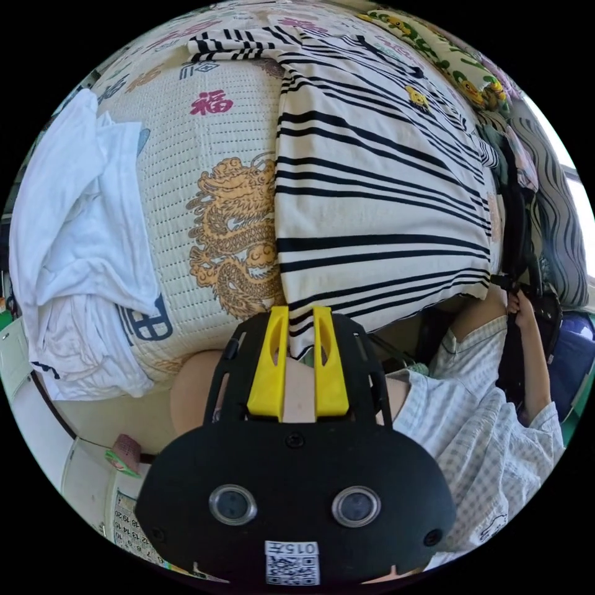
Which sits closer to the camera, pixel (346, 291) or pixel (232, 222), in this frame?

pixel (232, 222)

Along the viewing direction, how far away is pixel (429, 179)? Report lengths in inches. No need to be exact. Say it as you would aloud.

nine inches

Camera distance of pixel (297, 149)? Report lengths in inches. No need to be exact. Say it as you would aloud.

six inches

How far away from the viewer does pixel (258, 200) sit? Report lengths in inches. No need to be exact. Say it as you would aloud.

six inches

